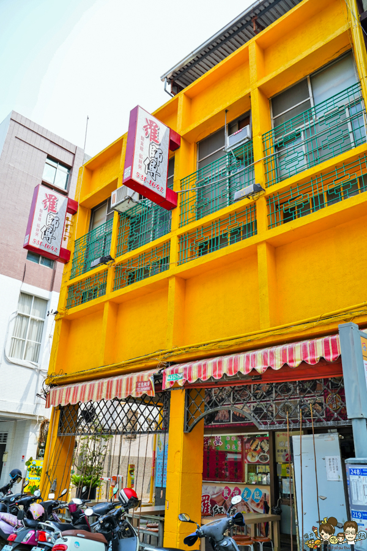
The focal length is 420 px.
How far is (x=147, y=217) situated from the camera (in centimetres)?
1184

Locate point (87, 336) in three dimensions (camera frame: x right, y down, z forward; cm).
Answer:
(-292, 185, 1273)

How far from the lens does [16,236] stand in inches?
795

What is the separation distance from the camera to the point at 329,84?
8.84 metres

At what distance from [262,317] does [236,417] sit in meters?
5.27

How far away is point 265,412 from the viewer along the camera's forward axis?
7523 millimetres

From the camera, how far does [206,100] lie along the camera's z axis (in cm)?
1160

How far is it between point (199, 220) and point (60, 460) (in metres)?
8.02

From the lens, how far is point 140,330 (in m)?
10.8

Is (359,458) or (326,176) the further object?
(326,176)

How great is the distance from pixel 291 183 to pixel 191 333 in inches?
153

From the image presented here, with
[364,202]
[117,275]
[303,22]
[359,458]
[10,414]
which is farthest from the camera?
[10,414]

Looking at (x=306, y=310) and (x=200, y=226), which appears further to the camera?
(x=200, y=226)

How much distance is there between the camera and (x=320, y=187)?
7957 millimetres

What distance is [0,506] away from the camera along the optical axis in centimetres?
883

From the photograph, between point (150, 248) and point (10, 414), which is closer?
point (150, 248)

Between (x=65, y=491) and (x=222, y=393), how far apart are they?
3.56 meters

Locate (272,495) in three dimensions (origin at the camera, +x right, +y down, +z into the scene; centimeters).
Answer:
(218, 538, 1026)

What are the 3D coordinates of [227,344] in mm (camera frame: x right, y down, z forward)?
(849, 1318, 8031)

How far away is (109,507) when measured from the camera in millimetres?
6977

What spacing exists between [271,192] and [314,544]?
6017mm

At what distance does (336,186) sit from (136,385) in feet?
18.7

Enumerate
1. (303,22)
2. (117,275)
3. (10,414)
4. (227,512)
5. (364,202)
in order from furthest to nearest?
1. (10,414)
2. (117,275)
3. (303,22)
4. (364,202)
5. (227,512)
